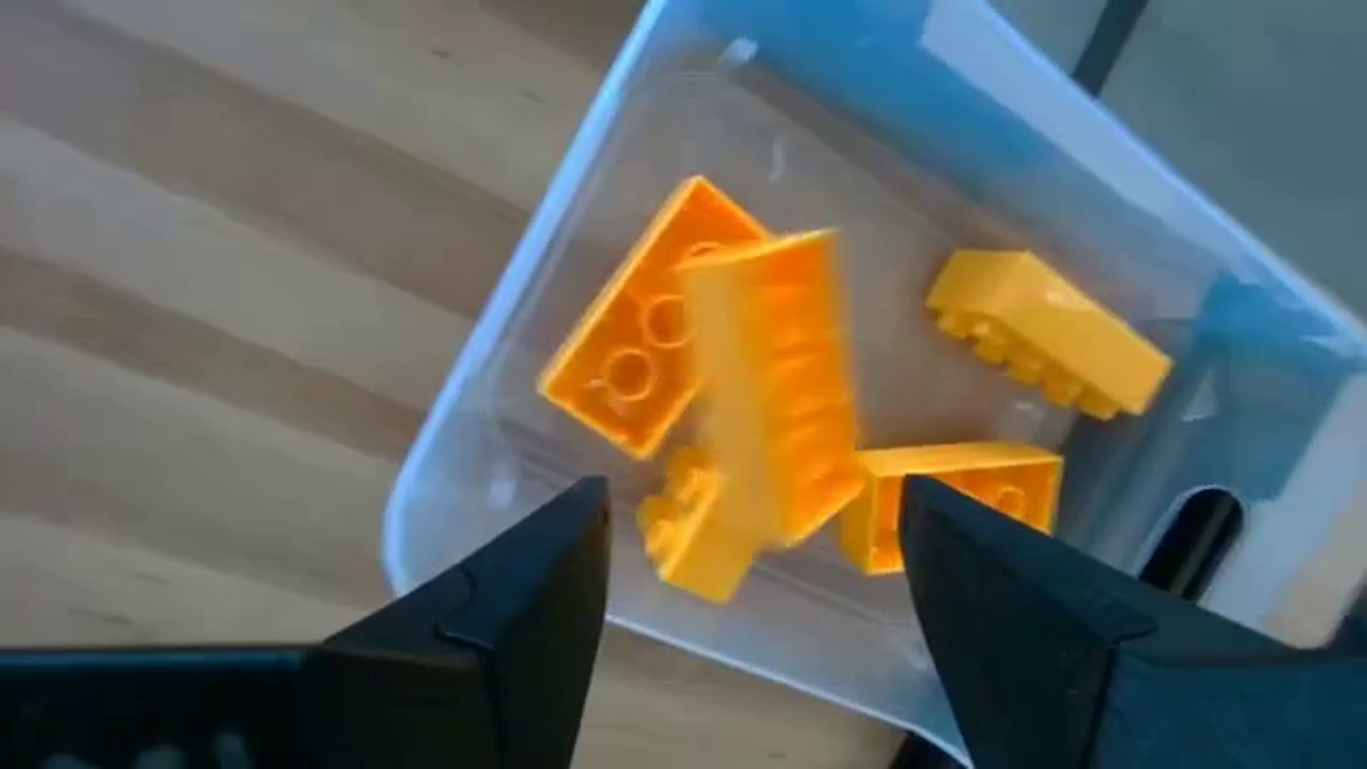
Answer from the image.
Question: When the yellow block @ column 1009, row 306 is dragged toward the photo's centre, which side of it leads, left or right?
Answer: Left

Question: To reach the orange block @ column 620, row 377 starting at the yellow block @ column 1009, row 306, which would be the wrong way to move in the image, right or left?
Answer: Right

